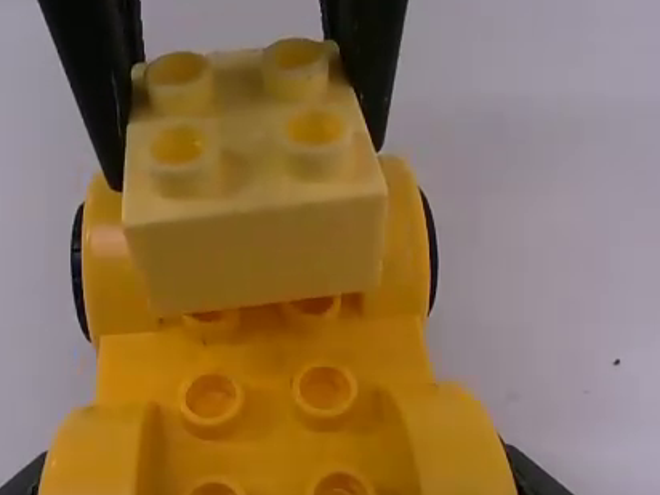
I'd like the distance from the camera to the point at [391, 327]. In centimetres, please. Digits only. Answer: 10.3
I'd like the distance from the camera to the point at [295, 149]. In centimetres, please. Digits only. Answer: 7.9
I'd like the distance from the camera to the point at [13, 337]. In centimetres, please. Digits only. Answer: 11.6
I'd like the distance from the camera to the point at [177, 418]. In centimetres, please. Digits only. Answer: 8.9
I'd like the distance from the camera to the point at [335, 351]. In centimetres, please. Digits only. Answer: 9.9
